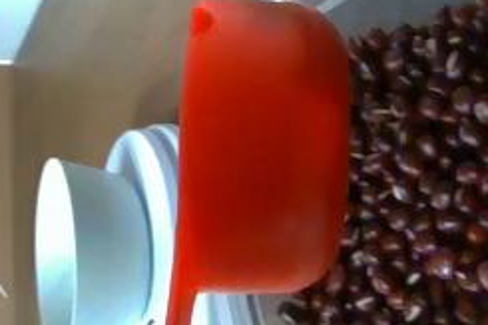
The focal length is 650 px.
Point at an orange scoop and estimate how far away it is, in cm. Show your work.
Location: (265, 60)
Edge pixels: (180, 178), (345, 190)
Size in the image = sqrt((345 - 180)^2 + (190 - 178)^2) = 165 px
True size ≈ 2.6 cm
Depth = focal length * true size / size in the image = 650 * 2.6 / 165 = 10.2 cm
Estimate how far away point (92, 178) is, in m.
0.370
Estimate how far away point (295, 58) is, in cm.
10.2
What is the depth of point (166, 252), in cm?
34.8
